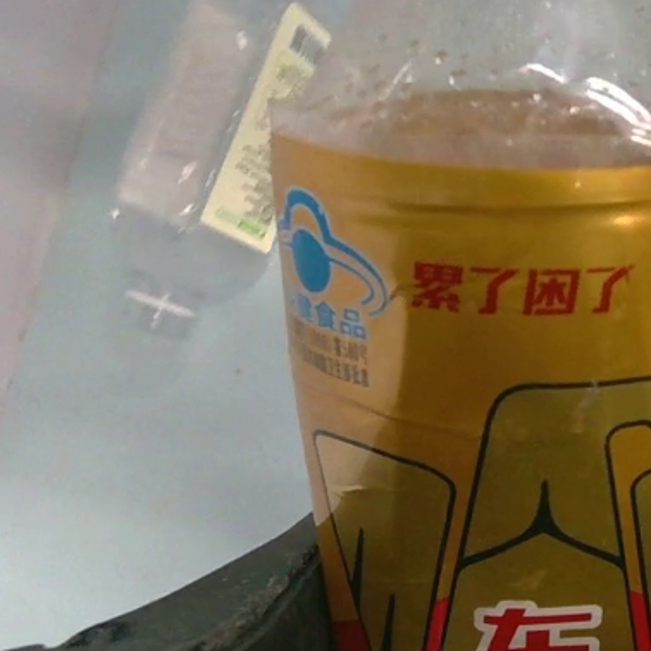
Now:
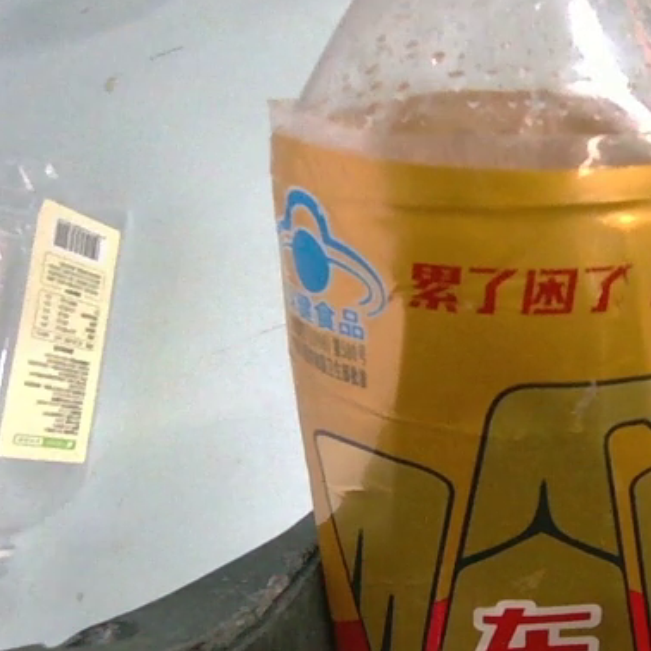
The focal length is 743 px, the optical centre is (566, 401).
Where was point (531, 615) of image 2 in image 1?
moved
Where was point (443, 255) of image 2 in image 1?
moved
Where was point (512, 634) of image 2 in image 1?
moved
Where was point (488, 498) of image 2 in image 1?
moved
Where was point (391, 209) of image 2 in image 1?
moved
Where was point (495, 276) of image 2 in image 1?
moved
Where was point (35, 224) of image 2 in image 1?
[279, 23]
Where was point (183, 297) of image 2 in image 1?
hidden
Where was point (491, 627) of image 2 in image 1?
moved
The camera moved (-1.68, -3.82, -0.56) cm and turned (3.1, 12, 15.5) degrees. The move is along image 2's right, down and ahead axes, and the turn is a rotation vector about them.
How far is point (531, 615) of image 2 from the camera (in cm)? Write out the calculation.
Match in image 1: it moved, so can't triangulate
Estimated depth ≈ 8.6 cm
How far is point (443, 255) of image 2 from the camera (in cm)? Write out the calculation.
Match in image 1: it moved, so can't triangulate
Estimated depth ≈ 6.8 cm
